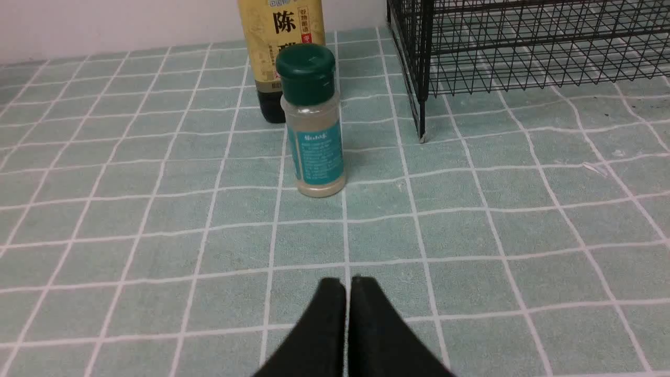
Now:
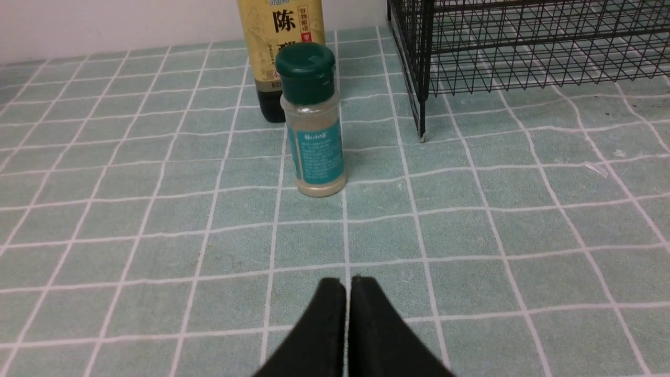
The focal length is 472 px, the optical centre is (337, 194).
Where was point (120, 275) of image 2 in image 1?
[120, 275]
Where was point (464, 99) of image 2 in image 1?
[464, 99]
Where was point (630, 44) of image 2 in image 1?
[629, 44]
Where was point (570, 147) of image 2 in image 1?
[570, 147]
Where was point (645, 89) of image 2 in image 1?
[644, 90]
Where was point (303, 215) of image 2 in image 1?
[303, 215]
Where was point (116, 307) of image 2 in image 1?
[116, 306]
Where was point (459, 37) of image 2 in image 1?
[459, 39]
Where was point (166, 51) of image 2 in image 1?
[166, 51]
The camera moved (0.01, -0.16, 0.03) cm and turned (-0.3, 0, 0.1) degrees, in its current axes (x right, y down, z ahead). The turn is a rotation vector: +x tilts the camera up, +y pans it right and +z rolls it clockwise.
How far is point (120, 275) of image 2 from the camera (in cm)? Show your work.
In image 1: (120, 275)
Lens distortion: small
Corrected for the turn = (120, 275) rotated by (0.3, 0, -0.1) degrees = (120, 273)
Parallax in y = 273 − 275 = -2 px, too small to triangulate
Estimated depth ≈ 30.5 cm
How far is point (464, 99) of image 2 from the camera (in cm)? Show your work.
In image 1: (464, 99)
Lens distortion: small
Corrected for the turn = (464, 99) rotated by (0.3, 0, -0.1) degrees = (464, 96)
Parallax in y = 96 − 99 = -3 px, too small to triangulate
Estimated depth ≈ 42.5 cm
